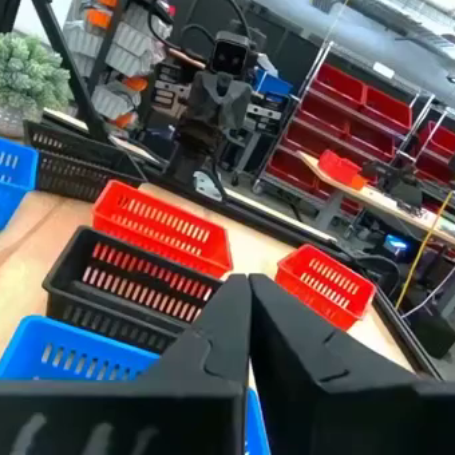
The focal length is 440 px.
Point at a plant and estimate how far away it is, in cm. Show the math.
Location: (12, 72)
Endpoints: (0, 102), (28, 37)
Size in the image = sqrt((28 - 0)^2 + (102 - 37)^2) = 71 px
Physical size ≈ 10.0 cm
Distance = focal length * physical size / size in the image = 440 * 10.0 / 71 = 62.0 cm
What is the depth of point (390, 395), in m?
0.041
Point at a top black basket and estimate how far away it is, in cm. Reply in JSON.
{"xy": [72, 182], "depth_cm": 53.7}
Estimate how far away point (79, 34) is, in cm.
251.1
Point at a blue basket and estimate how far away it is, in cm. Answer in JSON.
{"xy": [51, 352], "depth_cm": 25.3}
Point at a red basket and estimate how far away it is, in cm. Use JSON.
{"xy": [131, 214], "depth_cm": 51.9}
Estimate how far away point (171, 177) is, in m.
0.746
